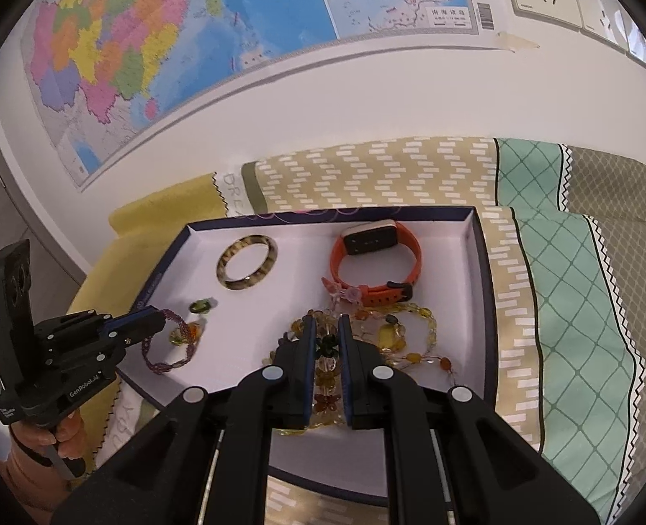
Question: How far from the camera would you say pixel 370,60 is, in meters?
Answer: About 0.18 meters.

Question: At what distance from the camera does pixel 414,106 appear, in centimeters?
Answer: Maybe 21 centimeters.

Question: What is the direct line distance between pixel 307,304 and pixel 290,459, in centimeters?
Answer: Close to 11 centimeters.

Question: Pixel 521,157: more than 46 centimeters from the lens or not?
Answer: no

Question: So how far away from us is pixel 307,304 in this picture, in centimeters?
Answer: Estimated at 19 centimeters.

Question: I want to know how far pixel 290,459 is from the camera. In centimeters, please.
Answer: I'd estimate 12 centimeters.

